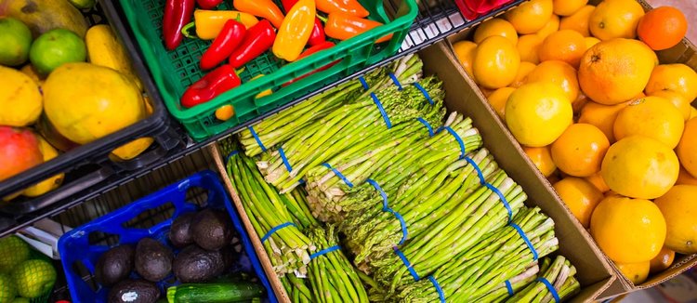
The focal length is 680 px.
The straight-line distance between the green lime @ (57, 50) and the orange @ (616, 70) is sixty-eight centimetres.
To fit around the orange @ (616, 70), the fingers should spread eleven centimetres.
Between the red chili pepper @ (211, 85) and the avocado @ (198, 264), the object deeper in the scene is the avocado.
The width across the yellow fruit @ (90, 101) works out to ten centimetres.
